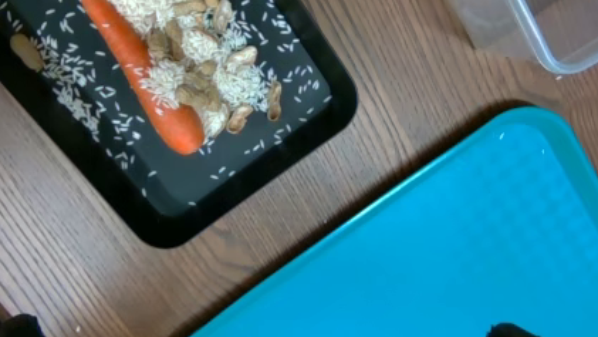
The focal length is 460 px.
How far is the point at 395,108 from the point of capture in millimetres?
370

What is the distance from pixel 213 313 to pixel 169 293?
0.138ft

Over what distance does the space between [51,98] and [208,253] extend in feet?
0.553

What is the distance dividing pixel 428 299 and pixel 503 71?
0.201 meters

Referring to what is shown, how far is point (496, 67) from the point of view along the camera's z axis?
373 millimetres

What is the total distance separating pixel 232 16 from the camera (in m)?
0.329

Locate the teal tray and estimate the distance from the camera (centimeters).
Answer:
(421, 292), 41.3 centimeters

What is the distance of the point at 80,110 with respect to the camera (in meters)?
0.329

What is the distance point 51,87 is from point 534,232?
41.0 cm

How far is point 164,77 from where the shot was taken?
1.009 ft

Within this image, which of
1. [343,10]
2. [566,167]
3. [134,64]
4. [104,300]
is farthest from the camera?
[566,167]

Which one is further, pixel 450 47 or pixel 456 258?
pixel 456 258

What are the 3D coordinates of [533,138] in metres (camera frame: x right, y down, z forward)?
(0.191, -0.024, 0.390)

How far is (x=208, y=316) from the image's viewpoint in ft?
1.284

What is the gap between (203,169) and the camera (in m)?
0.355

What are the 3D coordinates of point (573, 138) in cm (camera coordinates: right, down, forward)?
(21.6, -2.3, 37.9)

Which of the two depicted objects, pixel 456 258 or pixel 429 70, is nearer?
pixel 429 70

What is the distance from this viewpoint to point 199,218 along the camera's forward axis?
356 mm
